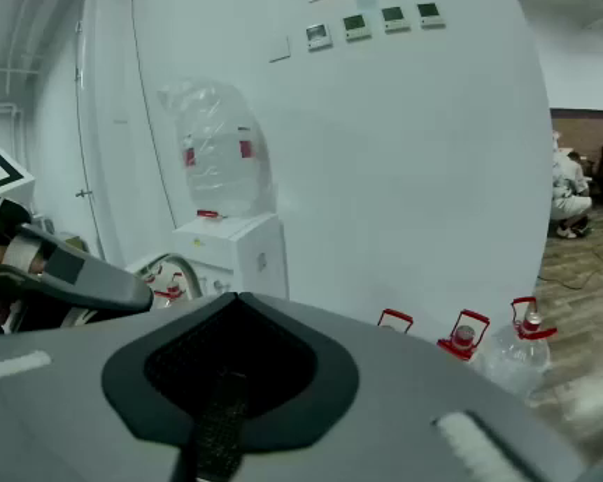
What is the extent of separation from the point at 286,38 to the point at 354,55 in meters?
0.24

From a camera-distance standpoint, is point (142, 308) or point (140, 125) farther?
point (140, 125)

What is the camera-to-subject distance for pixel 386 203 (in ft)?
2.23

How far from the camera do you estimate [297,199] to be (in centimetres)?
75.5

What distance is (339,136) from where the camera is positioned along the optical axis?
631 millimetres

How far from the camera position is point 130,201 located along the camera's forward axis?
91.8 centimetres

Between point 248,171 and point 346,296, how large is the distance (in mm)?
602

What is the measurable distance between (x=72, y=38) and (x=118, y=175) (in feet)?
2.99

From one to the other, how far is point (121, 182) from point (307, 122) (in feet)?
3.36

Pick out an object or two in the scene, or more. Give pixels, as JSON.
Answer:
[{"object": "dark mesh strip", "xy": [216, 428]}]

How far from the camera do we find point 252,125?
605 millimetres

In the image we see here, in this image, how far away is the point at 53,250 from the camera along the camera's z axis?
77 mm

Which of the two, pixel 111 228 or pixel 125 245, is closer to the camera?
pixel 111 228

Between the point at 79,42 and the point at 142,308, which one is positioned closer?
the point at 142,308

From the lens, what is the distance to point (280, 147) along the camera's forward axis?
69.1 centimetres

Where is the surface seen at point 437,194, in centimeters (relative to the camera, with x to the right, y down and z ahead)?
(42.7, -12.4, 62.8)

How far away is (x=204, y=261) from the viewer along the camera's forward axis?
60.8cm

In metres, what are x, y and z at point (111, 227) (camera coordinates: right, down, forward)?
(-1.008, -0.028, 0.852)
